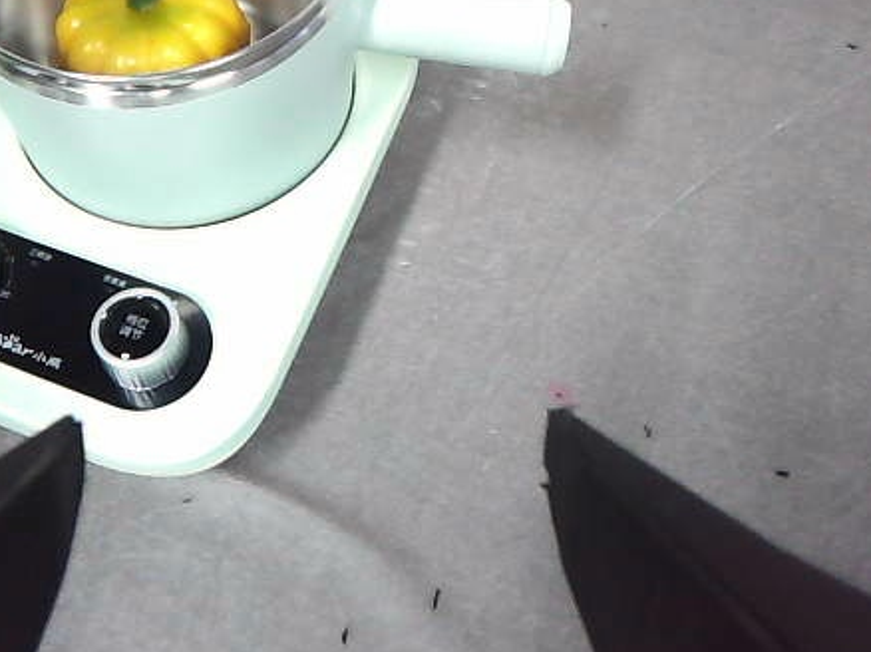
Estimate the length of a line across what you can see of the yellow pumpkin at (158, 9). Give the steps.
Physical span ≈ 7.4 cm
Opposite edges: (55, 22), (234, 1)
Span in the image = √((234 - 55)² + (22 - 1)²) = 180 px
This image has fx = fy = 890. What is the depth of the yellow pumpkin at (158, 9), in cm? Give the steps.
Distance from the camera = focal length × physical span / span in the image = 890 × 7.4 / 180 = 36.6 cm
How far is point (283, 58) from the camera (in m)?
0.310
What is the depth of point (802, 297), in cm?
40.3
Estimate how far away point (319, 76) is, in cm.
33.6
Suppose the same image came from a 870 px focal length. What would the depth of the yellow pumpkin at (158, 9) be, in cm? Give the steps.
Distance from the camera = focal length × physical span / span in the image = 870 × 7.4 / 180 = 35.8 cm
